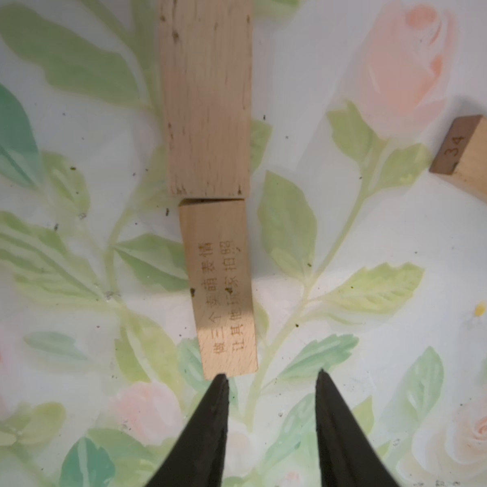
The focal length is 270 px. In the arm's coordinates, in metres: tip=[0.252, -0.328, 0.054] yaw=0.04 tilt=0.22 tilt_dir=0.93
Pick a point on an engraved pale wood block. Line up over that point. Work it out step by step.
Engraved pale wood block: at (205, 31)
Going straight down, the gripper lands at: (262, 319)
Error right in the picture ≈ -0.018 m
Error up in the picture ≈ 0.109 m
Picture right, in the arm's axes = (cos(yaw), sin(yaw)) = (cos(0.04), sin(0.04)) = (0.999, 0.040)
Picture up, in the arm's axes = (-sin(yaw), cos(yaw)) = (-0.040, 0.999)
Move = error right * picture right + error up * picture up = -0.018 * (0.999, 0.040) + 0.109 * (-0.040, 0.999) = (-0.022, 0.108) m
New position = tip + move = (0.252, -0.328) + (-0.022, 0.108) = (0.230, -0.220) m
Distance to move = sqrt((-0.022)^2 + 0.108^2) = 0.110 m
Lined up already (within 0.02 m)? 0.110 >= 0.02, so no
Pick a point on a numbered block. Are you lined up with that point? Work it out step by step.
Numbered block: at (214, 222)
Going straight down, the gripper lands at: (262, 319)
Error right in the picture ≈ -0.019 m
Error up in the picture ≈ 0.051 m
Picture right, in the arm's axes = (cos(yaw), sin(yaw)) = (cos(0.04), sin(0.04)) = (0.999, 0.040)
Picture up, in the arm's axes = (-sin(yaw), cos(yaw)) = (-0.040, 0.999)
Move = error right * picture right + error up * picture up = -0.019 * (0.999, 0.040) + 0.051 * (-0.040, 0.999) = (-0.021, 0.050) m
New position = tip + move = (0.252, -0.328) + (-0.021, 0.050) = (0.231, -0.278) m
Distance to move = sqrt((-0.021)^2 + 0.050^2) = 0.054 m
Lined up (within 0.02 m)? 0.054 >= 0.02, so no
